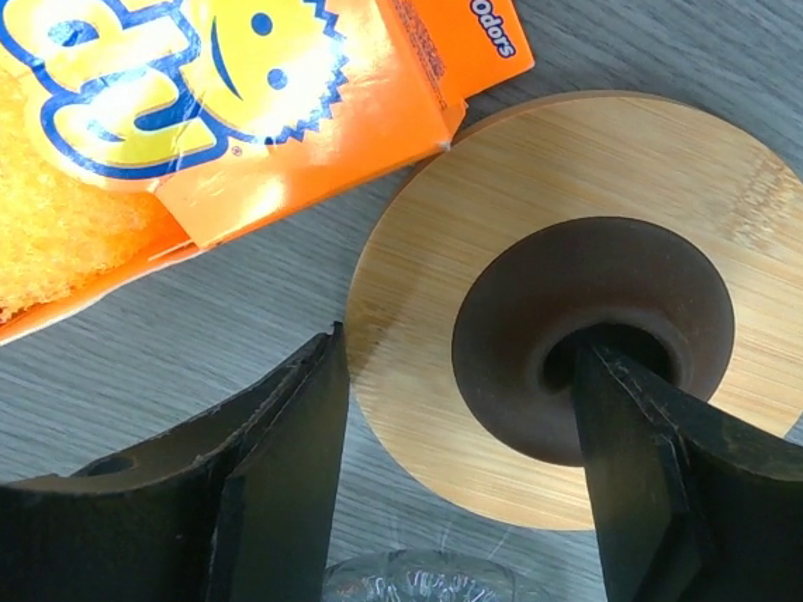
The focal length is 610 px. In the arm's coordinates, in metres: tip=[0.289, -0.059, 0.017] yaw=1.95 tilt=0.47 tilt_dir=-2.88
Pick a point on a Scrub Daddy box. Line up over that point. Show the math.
Scrub Daddy box: pixel (152, 87)
Spot straight below the gripper: (469, 350)
Error right in the picture ≈ -0.049 m
Error up in the picture ≈ 0.066 m
Picture right, in the arm's axes = (cos(yaw), sin(yaw)) = (cos(1.95), sin(1.95)) = (-0.370, 0.929)
Picture up, in the arm's axes = (-sin(yaw), cos(yaw)) = (-0.929, -0.370)
Move = error right · picture right + error up · picture up = -0.049 · (-0.370, 0.929) + 0.066 · (-0.929, -0.370) = (-0.043, -0.070) m
New position = tip + move = (0.289, -0.059) + (-0.043, -0.070) = (0.246, -0.129) m
Length of the move = √((-0.043)² + (-0.070)²) = 0.082 m
Lined up already (within 0.02 m)? 0.082 ≥ 0.02, so no
